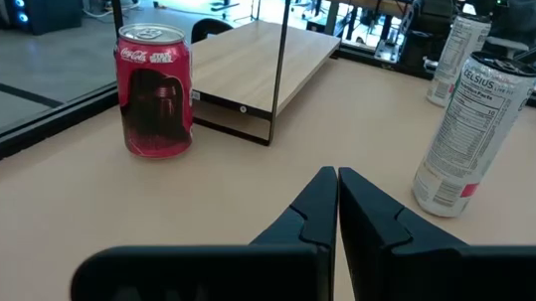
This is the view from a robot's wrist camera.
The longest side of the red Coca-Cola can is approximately 12.5 cm.
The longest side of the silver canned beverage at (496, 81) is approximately 15.9 cm.
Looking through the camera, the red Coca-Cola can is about 26.5 cm away.
